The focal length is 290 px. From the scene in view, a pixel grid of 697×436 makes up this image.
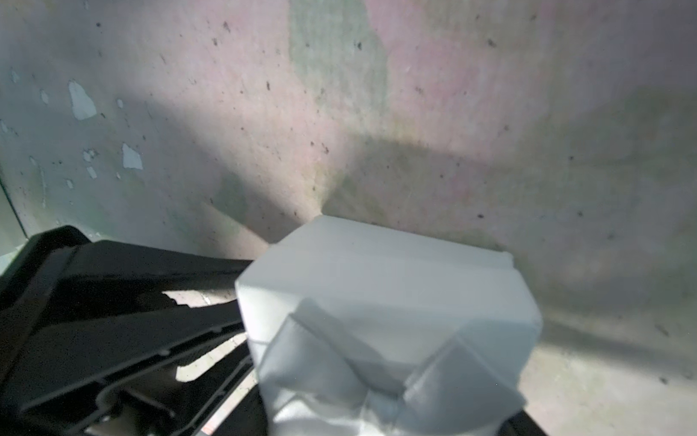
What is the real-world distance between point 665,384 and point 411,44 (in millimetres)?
128

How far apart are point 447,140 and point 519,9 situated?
3.4 cm

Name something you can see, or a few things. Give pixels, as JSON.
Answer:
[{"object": "lid", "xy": [388, 282]}]

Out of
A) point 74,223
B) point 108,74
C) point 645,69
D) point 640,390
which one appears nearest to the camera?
point 645,69

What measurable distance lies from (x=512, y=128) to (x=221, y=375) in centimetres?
13.3

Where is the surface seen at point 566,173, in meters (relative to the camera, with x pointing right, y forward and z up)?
(0.062, 0.078, 0.012)

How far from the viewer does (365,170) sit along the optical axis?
104 millimetres

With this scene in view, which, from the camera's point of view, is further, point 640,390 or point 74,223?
point 74,223

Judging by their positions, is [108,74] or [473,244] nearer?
[473,244]

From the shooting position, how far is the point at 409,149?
0.310 ft

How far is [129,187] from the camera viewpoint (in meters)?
0.17

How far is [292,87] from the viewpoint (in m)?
0.10

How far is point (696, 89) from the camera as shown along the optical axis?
0.202 feet

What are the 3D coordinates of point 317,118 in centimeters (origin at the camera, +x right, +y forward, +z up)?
(-1.1, 10.5, 3.3)

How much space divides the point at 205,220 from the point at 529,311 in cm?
14.4

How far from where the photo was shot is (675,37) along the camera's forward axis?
0.06 metres

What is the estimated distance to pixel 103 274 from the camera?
0.363 ft

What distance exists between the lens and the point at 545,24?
0.07 m
